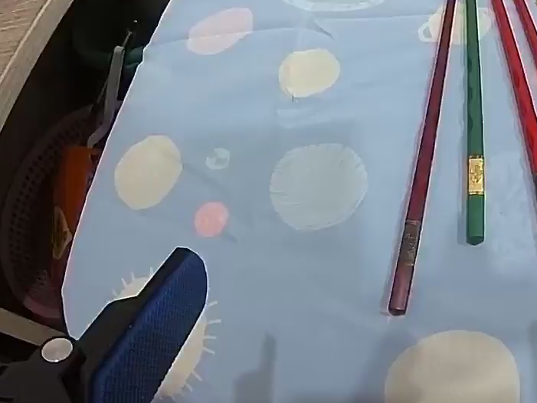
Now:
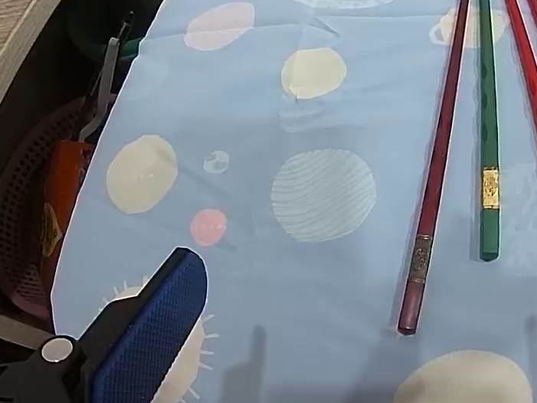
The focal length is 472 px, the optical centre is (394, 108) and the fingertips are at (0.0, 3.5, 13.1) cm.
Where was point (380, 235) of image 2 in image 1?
[372, 222]
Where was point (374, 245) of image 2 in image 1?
[367, 232]
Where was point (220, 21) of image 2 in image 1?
[220, 26]
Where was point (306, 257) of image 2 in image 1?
[303, 246]
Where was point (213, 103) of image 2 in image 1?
[214, 103]
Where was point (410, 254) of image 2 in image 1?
[400, 239]
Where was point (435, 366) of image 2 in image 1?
[425, 345]
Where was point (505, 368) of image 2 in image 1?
[493, 347]
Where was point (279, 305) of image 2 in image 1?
[278, 294]
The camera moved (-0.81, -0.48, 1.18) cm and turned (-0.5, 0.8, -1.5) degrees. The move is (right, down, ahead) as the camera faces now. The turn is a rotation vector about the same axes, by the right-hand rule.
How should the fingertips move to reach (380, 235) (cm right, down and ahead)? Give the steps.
In image 1: (372, 222)
Lens distortion: small
Corrected for the turn = (372, 222) rotated by (0.5, -0.8, 1.5) degrees = (363, 217)
Disparity in y = 217 − 235 = -18 px
Pixels from centre = 217 − 108 = 109 px
Depth = (focal length × move down − pixels from centre × move ahead) ÷ disparity = (472 × (-0.48) − 109 × 1.18) ÷ (-18) = (-226.56 − 128.62) ÷ (-18) = -355.18 ÷ (-18) = 19.7 cm
Right of the camera = (x − centre x) × depth ÷ focal length = (380 − 394) × 19.7 ÷ 472 = -0.6 cm
Down from the camera = (y − centre y) × depth ÷ focal length = (235 − 108) × 19.7 ÷ 472 = 5.3 cm
From the fingertips = (right, down, depth) − fingertips = (-0.6, 5.3, 19.7) − (0.0, 3.5, 13.1) = (-0.6, 1.8, 6.6) cm
Would the fingertips close on that exact spot? no
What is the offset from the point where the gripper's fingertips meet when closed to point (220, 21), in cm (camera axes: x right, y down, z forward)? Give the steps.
In image 1: (220, 26)
Lens distortion: too large to triangulate
Depth by eye ≈ 28.7 cm
Right of the camera ≈ -11.2 cm
Down from the camera ≈ -5.7 cm
From the fingertips = (right, down, depth) − fingertips = (-11.2, -5.7, 28.7) − (0.0, 3.5, 13.1) = (-11.2, -9.2, 15.6) cm
Would the fingertips close on that exact spot? no
